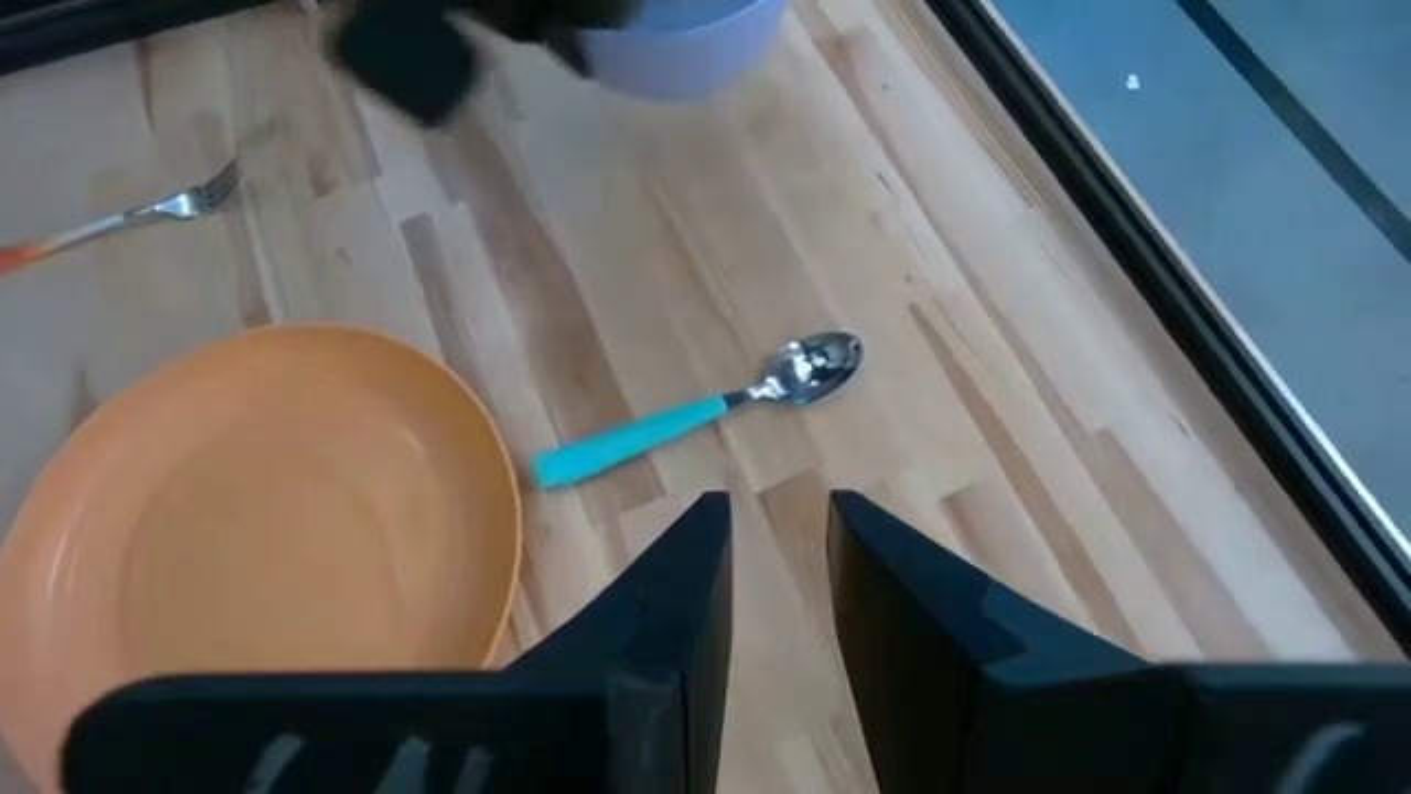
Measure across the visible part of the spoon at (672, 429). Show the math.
Actual span ≈ 19.8 cm
Opposite edges: (546, 487), (861, 345)
Span in the image = √((861 - 546)² + (487 - 345)²) = 346 px
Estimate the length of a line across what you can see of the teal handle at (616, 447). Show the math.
Actual span ≈ 11.1 cm
Opposite edges: (536, 476), (727, 408)
Span in the image = √((727 - 536)² + (476 - 408)²) = 203 px
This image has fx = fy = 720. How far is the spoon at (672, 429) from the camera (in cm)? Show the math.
Distance from the camera = focal length × actual span / span in the image = 720 × 19.8 / 346 = 41.2 cm
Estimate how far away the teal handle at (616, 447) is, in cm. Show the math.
Distance from the camera = focal length × actual span / span in the image = 720 × 11.1 / 203 = 39.4 cm
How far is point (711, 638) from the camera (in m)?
0.073
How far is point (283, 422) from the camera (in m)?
0.398
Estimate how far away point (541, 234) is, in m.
0.451
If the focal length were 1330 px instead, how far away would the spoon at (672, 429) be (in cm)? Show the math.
Distance from the camera = focal length × actual span / span in the image = 1330 × 19.8 / 346 = 76.1 cm
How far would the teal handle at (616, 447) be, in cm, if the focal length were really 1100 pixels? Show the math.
Distance from the camera = focal length × actual span / span in the image = 1100 × 11.1 / 203 = 60.1 cm
